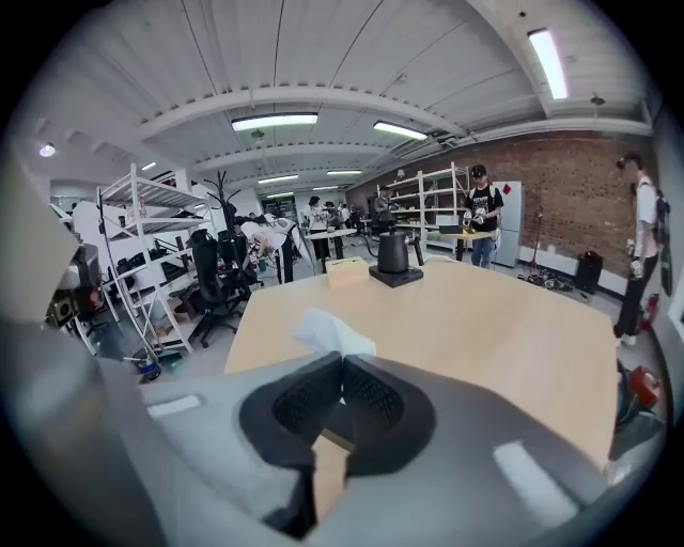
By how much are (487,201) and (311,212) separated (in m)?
3.193

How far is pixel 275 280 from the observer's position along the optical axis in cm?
306.8

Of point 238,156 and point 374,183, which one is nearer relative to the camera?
point 238,156

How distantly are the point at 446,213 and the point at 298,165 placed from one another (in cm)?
428.8

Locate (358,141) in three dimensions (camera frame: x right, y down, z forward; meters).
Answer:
(0.349, -3.213, 3.300)

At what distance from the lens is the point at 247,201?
4.561 meters

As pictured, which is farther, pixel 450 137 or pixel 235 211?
pixel 450 137

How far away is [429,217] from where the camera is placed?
12.985ft

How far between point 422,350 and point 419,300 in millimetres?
202

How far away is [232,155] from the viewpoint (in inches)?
102.73

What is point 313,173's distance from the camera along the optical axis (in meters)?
4.612

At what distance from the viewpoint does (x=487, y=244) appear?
1658 millimetres

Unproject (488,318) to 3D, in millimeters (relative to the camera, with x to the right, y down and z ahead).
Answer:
(377, 122, 326)

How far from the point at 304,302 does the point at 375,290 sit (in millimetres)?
257

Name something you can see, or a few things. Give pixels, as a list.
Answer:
- tissue (331,331)

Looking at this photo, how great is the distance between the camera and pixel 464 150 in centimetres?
257.2

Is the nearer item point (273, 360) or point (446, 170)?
point (273, 360)

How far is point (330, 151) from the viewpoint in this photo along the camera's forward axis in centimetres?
332.3
